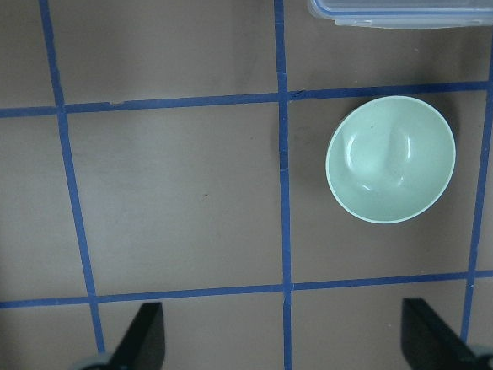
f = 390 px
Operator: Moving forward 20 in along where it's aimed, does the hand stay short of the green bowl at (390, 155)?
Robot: No
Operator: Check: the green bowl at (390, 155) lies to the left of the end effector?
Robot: No
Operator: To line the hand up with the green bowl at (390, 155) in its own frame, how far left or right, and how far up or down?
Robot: 5.8 in to the right, 1.5 in up
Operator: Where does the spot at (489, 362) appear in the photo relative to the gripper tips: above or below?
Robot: Below
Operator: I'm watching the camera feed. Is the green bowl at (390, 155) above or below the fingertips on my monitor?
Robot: Above
